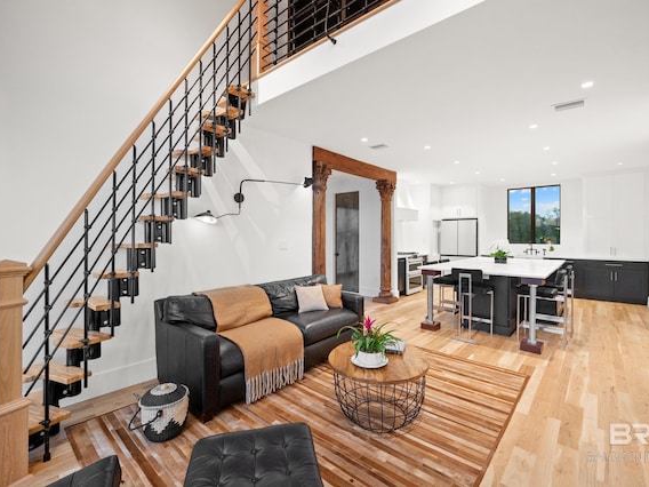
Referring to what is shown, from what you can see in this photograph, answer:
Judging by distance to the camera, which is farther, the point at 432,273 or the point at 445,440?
the point at 432,273

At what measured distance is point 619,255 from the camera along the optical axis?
20.0 ft

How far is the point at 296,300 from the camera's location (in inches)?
151

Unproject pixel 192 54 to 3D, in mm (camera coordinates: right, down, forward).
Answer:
(-1476, -2134, 3617)

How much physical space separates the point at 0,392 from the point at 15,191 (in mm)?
1580

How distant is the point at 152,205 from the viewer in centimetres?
274

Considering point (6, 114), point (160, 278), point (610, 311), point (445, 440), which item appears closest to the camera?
point (445, 440)

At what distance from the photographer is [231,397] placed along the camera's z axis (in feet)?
8.55

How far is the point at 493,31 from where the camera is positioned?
208 centimetres

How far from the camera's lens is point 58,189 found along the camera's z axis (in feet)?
9.09

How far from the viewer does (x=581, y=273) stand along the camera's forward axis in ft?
20.9

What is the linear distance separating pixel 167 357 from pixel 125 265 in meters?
0.97

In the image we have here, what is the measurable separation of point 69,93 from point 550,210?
8954mm

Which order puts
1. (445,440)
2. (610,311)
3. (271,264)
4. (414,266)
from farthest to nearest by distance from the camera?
(414,266) → (610,311) → (271,264) → (445,440)

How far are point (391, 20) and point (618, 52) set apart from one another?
1729 mm

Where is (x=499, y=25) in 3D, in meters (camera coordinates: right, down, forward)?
(1.17, -1.45, 2.02)

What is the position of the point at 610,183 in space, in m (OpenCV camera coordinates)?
(5.96, -1.25, 6.19)

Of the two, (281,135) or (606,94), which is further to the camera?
(281,135)

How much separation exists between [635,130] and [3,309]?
21.0ft

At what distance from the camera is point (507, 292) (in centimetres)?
420

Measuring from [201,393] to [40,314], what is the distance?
4.89 ft

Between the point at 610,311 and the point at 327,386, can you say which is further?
the point at 610,311

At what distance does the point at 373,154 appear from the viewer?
5.32 meters
